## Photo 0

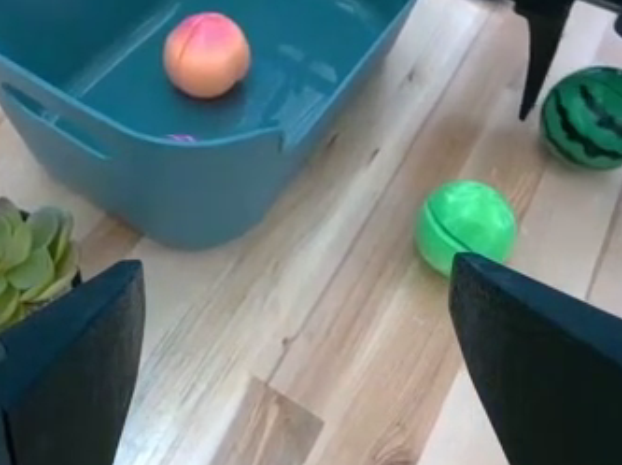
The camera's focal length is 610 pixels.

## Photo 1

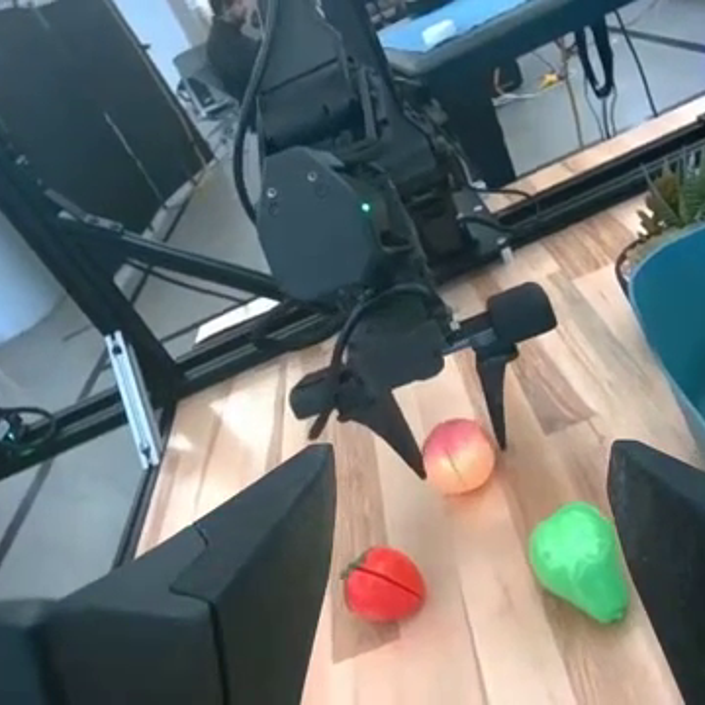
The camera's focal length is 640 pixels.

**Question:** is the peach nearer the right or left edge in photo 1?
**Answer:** right

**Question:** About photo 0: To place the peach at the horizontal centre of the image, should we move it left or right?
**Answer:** right

